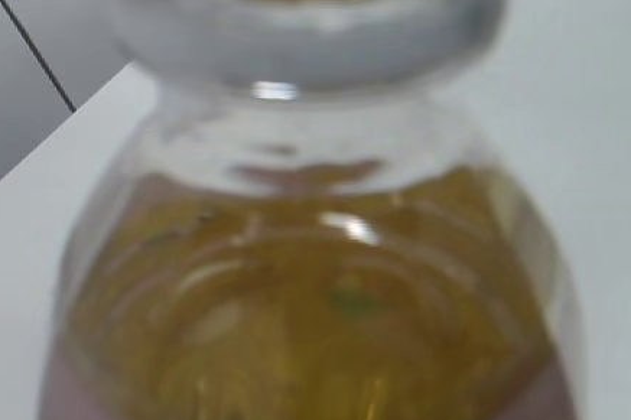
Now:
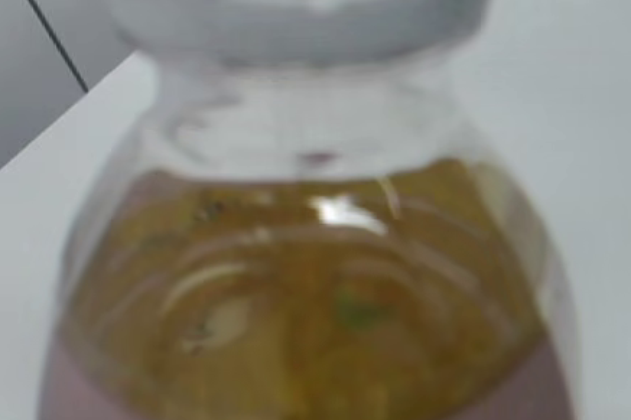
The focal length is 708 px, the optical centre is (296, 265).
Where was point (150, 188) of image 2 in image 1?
[139, 206]
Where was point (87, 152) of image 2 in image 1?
[76, 171]
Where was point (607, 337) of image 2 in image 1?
[594, 344]
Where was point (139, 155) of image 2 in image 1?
[127, 173]
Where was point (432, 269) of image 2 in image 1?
[420, 280]
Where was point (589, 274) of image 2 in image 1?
[575, 283]
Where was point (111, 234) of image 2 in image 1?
[101, 253]
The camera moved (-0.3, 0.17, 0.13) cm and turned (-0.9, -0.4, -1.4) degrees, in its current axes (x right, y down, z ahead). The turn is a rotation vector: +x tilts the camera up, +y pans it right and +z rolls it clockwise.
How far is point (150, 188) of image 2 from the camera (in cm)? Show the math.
Match in image 1: (139, 206)
Lens distortion: small
Corrected for the turn = (139, 206) rotated by (0.9, 0.4, 1.4) degrees = (146, 191)
Disparity in x = 146 - 150 = -4 px, too small to triangulate
Depth ≈ 40.3 cm
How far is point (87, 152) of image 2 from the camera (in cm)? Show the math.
Match in image 1: (76, 171)
Lens distortion: small
Corrected for the turn = (76, 171) rotated by (0.9, 0.4, 1.4) degrees = (83, 155)
Disparity in x = 83 - 87 = -4 px, too small to triangulate
Depth ≈ 46.6 cm
